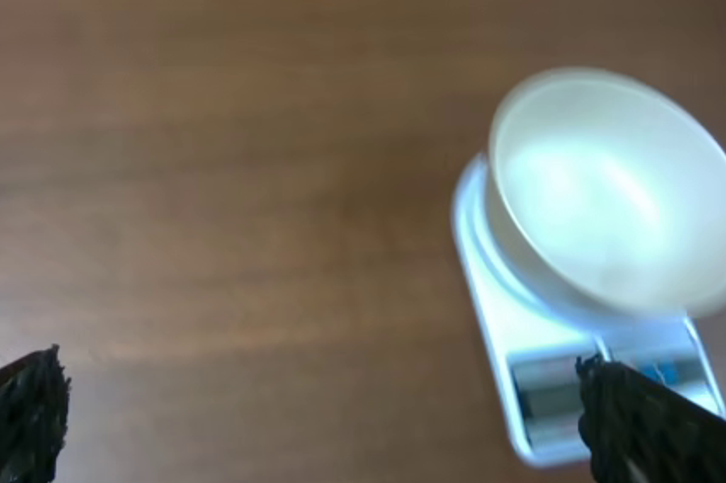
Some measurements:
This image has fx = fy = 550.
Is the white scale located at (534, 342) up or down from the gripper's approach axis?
Go down.
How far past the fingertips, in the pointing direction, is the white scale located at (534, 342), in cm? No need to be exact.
About 21 centimetres.
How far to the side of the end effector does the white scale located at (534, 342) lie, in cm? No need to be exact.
Looks like 13 centimetres to the right.
